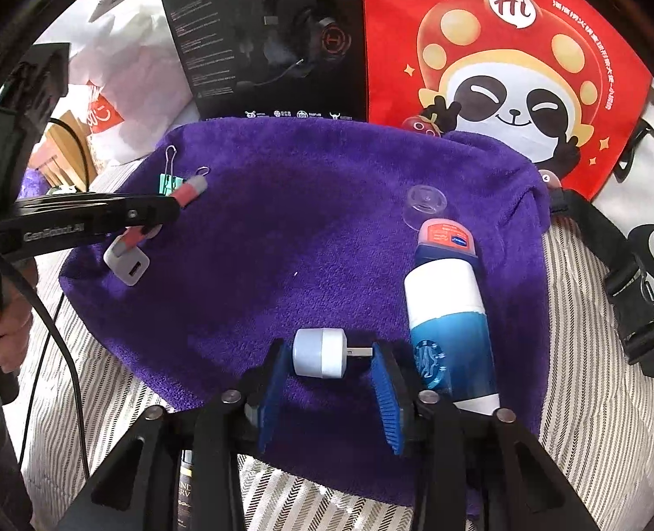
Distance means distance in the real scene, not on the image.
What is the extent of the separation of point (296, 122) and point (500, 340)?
210mm

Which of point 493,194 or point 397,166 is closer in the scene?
point 493,194

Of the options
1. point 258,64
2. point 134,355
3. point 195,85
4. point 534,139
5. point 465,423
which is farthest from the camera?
point 195,85

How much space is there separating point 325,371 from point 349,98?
219 mm

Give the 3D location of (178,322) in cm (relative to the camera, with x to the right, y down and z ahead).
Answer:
(-9.3, 3.4, 14.3)

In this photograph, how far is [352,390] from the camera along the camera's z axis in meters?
0.114

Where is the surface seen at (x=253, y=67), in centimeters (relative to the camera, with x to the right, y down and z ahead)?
(-7.2, -19.4, 19.7)

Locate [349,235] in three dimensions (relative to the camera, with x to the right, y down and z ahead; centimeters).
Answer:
(1.4, -1.9, 16.3)

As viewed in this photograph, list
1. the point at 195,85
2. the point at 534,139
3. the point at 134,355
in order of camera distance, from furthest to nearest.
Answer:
the point at 195,85
the point at 534,139
the point at 134,355

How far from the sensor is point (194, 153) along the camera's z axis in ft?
0.753

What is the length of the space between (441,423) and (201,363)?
0.124 meters

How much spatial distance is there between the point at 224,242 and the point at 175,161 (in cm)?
13.6

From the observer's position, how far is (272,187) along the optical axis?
19.6 cm

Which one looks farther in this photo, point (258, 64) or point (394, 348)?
point (258, 64)

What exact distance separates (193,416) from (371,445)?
7.9 centimetres

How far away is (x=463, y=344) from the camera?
3.48 inches

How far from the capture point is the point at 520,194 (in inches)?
5.27

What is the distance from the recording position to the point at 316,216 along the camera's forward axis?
0.570 feet

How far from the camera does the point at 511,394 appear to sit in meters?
0.085

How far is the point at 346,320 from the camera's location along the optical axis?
0.440 feet

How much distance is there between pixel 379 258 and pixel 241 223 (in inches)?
3.91

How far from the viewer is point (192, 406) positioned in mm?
86

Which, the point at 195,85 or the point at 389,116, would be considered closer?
the point at 389,116
